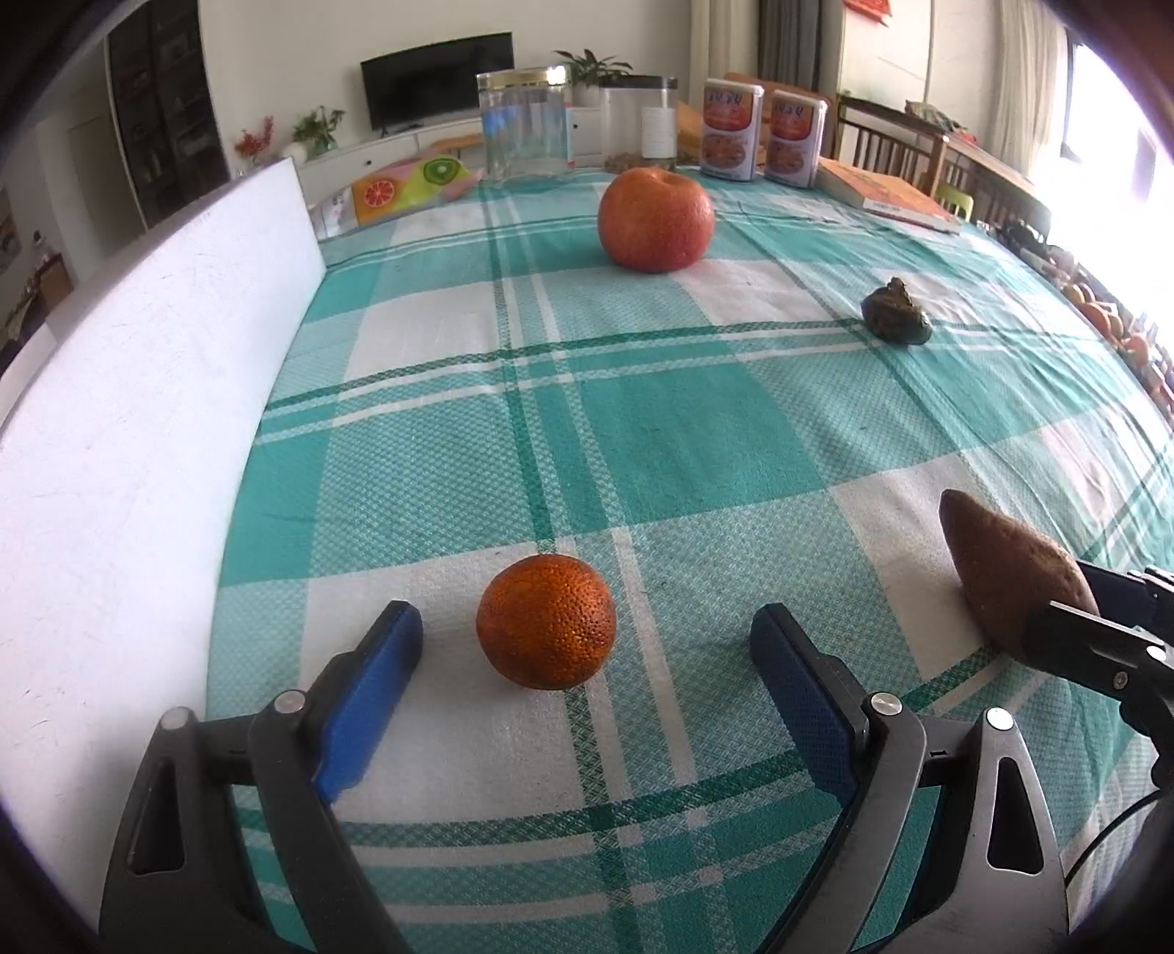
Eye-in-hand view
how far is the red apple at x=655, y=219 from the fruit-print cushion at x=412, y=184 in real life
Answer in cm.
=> 26.2 centimetres
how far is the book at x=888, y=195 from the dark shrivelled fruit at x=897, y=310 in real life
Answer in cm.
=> 38.5 centimetres
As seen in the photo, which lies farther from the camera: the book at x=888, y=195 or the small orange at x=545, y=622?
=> the book
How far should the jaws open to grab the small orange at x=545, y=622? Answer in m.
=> 0.031 metres
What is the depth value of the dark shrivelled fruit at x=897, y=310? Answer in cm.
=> 18.0 centimetres
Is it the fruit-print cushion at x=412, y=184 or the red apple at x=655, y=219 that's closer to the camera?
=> the red apple
